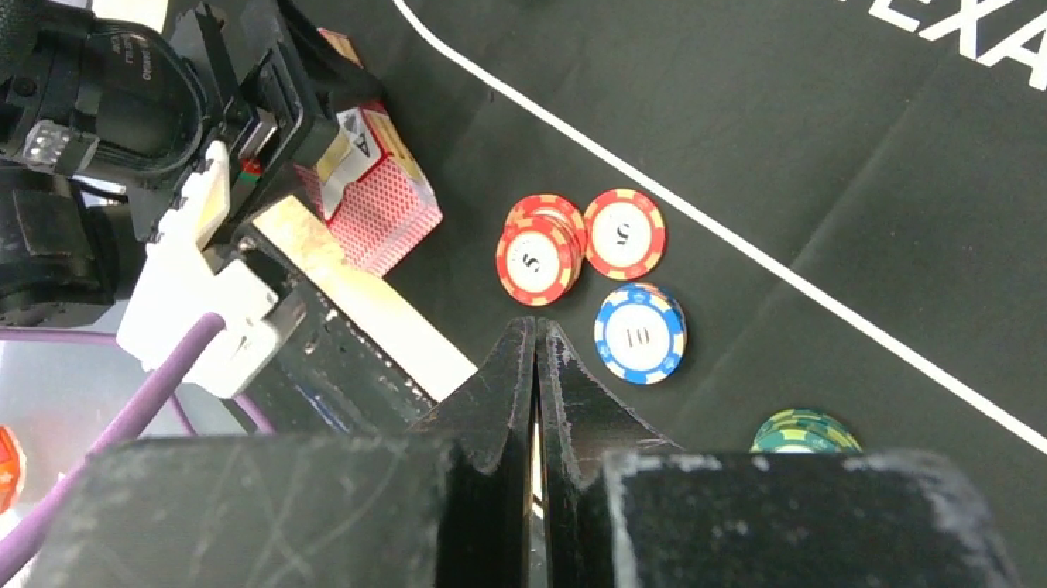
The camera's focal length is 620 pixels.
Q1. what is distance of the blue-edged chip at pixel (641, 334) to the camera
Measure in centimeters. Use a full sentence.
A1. Seen from the camera, the blue-edged chip at pixel (641, 334) lies at a depth of 25.6 centimeters.

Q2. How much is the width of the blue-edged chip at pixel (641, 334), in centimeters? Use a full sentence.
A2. Width-wise, the blue-edged chip at pixel (641, 334) comes in at 3.9 centimeters.

